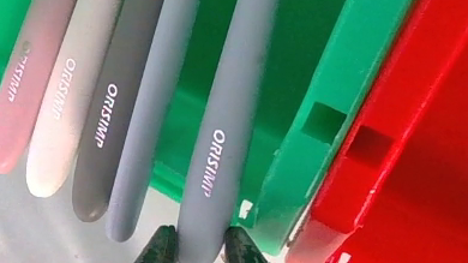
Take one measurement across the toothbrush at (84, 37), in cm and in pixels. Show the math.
Real span ≈ 1.2 cm
Edges: (66, 32), (107, 45)
Apparent span = √((107 − 66)² + (45 − 32)²) = 43 px
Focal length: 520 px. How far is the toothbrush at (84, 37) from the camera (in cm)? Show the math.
Depth = focal length × real span ÷ apparent span = 520 × 1.2 ÷ 43 = 14.5 cm
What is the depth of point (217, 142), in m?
0.138
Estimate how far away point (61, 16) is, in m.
0.149
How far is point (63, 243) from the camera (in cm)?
22.9
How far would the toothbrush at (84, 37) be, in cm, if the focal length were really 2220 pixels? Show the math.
Depth = focal length × real span ÷ apparent span = 2220 × 1.2 ÷ 43 = 62.0 cm
